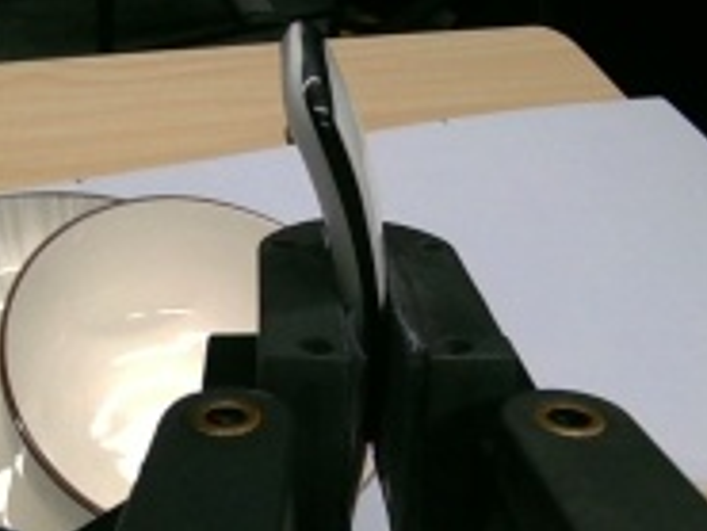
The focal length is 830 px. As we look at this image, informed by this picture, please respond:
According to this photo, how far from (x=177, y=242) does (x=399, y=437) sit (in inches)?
7.54

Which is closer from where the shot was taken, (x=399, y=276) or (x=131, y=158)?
(x=399, y=276)

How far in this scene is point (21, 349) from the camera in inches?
8.71

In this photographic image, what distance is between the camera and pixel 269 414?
7.5 centimetres

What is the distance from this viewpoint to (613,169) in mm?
487

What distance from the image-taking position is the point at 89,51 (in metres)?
1.354

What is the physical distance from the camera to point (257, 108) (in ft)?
1.476

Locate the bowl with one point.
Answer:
[124,334]

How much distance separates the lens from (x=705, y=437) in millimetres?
379

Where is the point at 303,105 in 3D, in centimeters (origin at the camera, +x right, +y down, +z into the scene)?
(-0.6, -1.8, 9.3)

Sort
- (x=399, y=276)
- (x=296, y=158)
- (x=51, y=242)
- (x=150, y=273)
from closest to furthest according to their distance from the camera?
(x=399, y=276)
(x=51, y=242)
(x=150, y=273)
(x=296, y=158)

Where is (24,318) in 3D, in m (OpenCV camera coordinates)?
(-0.092, 0.015, 0.225)

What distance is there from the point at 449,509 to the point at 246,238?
0.197 metres

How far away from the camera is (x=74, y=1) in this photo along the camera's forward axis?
142.7 cm

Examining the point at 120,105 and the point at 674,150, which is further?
the point at 674,150

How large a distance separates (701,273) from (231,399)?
16.80 inches

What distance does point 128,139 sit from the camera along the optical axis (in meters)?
0.404

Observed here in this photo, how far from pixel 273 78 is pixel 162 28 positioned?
41.58 inches
